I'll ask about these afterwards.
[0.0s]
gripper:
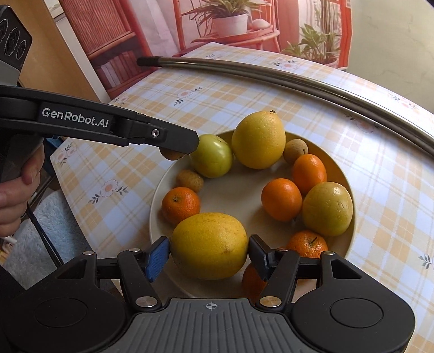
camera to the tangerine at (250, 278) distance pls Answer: Around 12.9 cm.
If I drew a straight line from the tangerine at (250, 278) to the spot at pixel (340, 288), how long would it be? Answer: Around 8.1 cm.
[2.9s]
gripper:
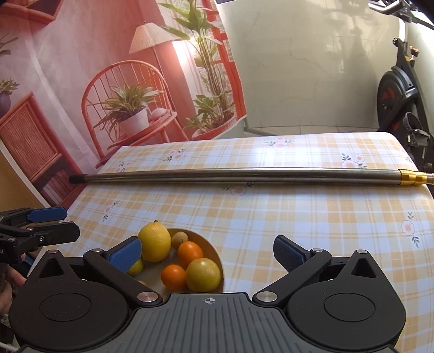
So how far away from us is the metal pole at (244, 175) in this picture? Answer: Around 38.1 cm.
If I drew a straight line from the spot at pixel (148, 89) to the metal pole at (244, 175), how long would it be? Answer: Around 69.2 cm.
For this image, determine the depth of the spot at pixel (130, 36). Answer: Around 63.7 cm.
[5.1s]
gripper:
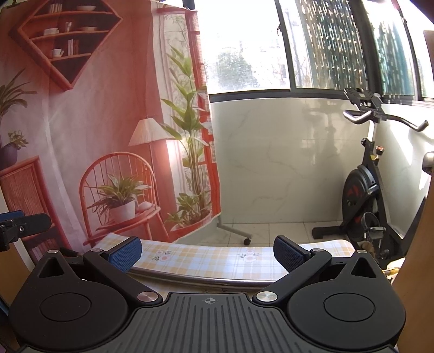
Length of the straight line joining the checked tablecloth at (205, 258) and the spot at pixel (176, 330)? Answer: Around 58.7 cm.
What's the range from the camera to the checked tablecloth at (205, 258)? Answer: Around 60.3 cm.
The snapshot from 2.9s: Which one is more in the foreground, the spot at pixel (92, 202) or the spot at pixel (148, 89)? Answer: The spot at pixel (92, 202).
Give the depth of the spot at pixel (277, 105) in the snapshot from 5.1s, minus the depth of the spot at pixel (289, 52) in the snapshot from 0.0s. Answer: 48.3 cm.
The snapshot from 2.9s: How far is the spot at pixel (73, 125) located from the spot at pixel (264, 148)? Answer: Around 71.5 cm.
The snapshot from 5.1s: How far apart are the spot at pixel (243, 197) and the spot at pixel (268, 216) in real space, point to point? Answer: Around 27.1 cm.
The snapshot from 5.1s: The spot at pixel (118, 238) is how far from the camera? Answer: Around 76.6 cm.
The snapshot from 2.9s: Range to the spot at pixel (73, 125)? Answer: Around 65.1 cm.
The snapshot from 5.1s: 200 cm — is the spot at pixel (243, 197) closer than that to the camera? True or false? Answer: True.
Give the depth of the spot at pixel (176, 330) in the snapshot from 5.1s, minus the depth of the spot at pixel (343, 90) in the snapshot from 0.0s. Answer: -22.5 cm.
